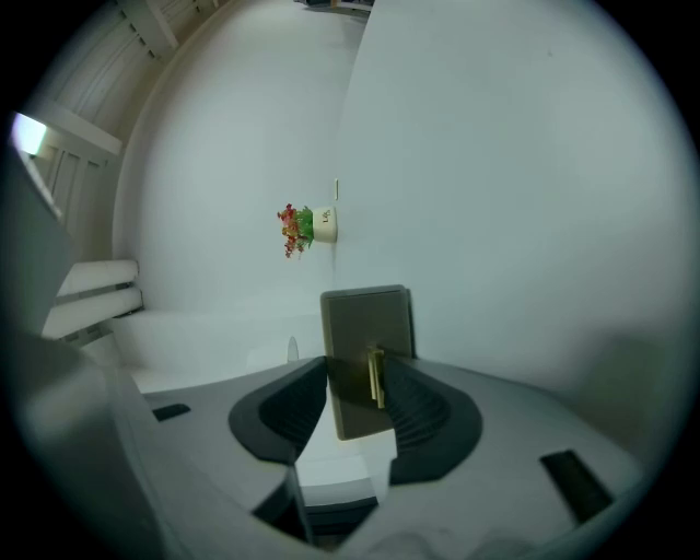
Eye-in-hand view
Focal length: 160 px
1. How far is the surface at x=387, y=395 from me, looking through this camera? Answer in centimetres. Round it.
In this image, the depth of the surface at x=387, y=395 is roughly 10 centimetres.
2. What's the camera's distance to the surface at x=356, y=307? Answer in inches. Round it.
The z-distance from the camera to the surface at x=356, y=307 is 4 inches.
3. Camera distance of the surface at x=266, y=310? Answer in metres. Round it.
From where the picture was taken, the surface at x=266, y=310 is about 0.88 metres away.
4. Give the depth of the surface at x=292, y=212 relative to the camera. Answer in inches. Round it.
Looking through the camera, the surface at x=292, y=212 is about 19 inches away.
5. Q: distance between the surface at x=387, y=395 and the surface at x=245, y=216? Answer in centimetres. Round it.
The surface at x=245, y=216 lies at a distance from the surface at x=387, y=395 of about 114 centimetres.
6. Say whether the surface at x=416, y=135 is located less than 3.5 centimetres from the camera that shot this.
no
